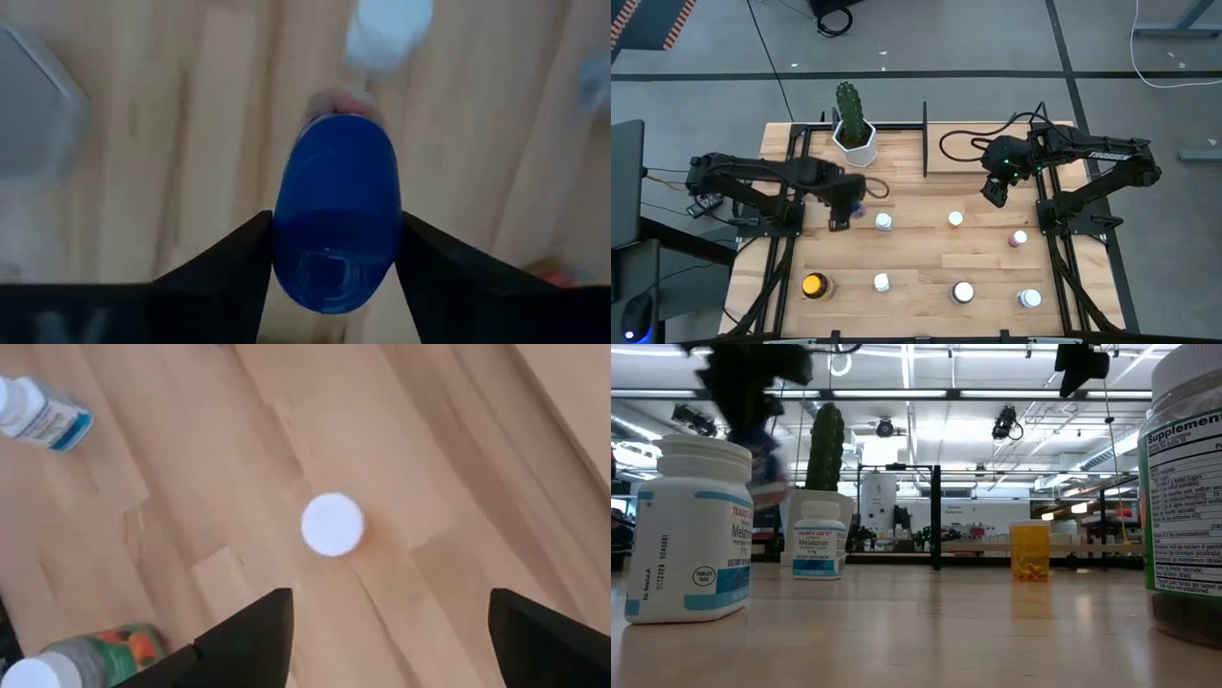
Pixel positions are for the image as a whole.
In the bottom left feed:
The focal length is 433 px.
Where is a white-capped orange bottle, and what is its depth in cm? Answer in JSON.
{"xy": [330, 526], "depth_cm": 30.3}
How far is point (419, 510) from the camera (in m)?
0.358
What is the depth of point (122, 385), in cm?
42.0
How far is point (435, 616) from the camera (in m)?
0.351
